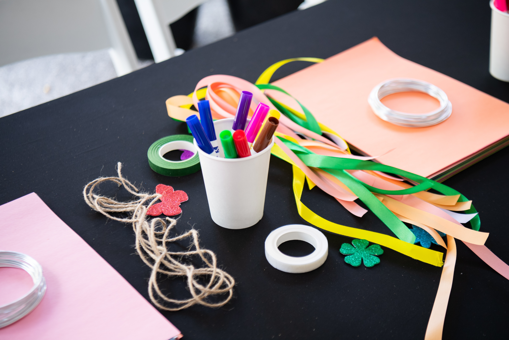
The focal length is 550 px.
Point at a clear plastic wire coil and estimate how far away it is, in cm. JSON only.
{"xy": [409, 117], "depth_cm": 70.8}
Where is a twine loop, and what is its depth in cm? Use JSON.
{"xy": [160, 245], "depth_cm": 55.9}
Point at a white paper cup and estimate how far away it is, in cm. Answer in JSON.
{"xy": [235, 183], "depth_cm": 53.9}
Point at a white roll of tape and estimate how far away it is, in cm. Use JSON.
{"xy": [292, 260], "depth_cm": 54.3}
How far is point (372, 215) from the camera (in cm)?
61.2
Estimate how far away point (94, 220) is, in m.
0.599
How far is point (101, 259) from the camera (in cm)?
55.3
